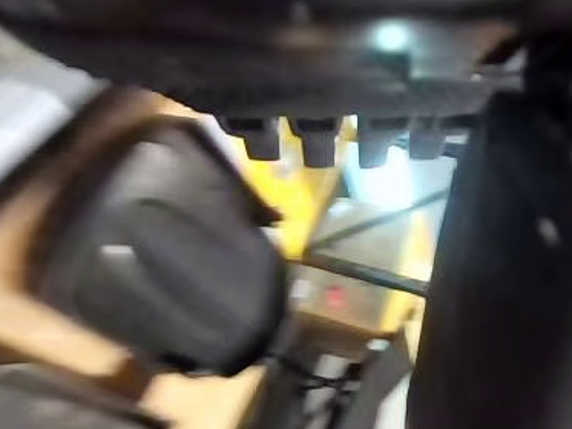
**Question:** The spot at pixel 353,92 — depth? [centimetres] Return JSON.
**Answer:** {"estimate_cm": 6.2}

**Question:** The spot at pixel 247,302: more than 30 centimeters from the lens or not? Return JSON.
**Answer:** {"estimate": true}

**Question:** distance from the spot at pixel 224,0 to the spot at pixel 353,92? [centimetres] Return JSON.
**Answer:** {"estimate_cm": 2.2}

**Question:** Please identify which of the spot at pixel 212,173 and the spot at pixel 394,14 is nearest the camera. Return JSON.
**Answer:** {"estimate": "spot at pixel 394,14"}

